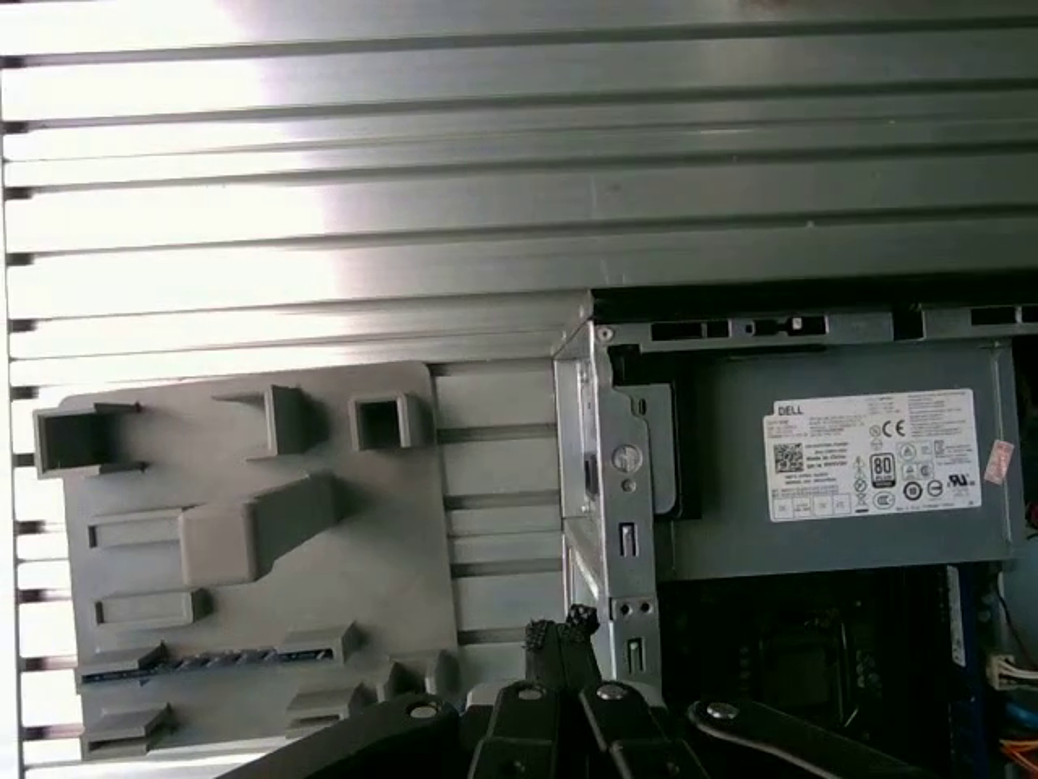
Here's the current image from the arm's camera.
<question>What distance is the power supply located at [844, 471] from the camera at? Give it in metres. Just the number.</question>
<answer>0.227</answer>
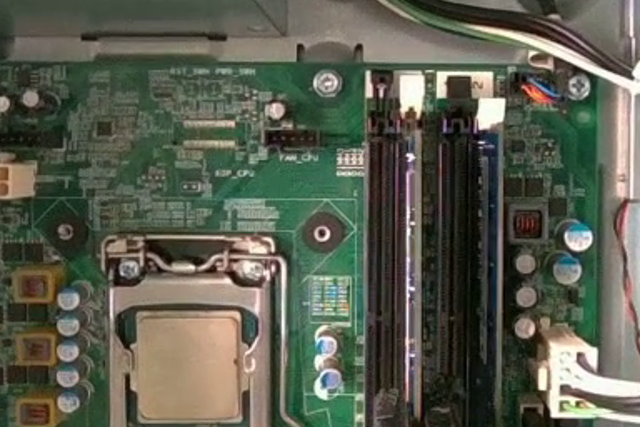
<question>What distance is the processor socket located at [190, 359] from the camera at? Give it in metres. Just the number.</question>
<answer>0.188</answer>
